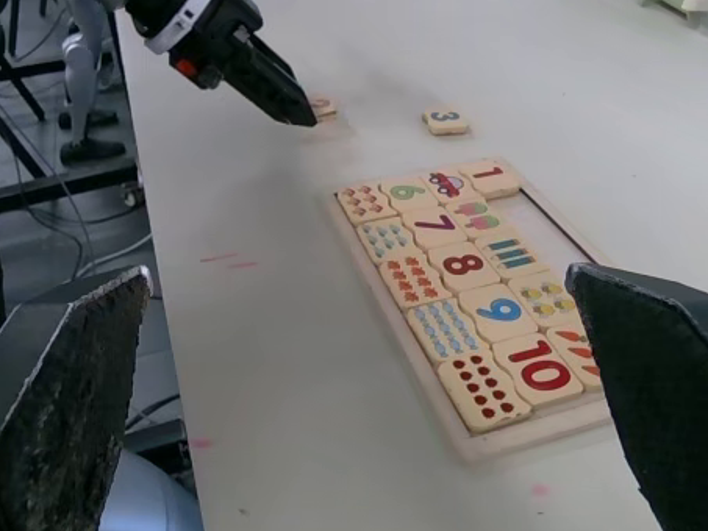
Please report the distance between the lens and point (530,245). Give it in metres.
0.345
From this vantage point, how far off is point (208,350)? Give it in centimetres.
29.4
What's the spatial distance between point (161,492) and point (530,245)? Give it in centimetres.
32.0
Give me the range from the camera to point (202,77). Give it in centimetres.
40.3
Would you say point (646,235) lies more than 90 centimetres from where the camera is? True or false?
False.
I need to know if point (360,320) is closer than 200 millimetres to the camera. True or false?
False.
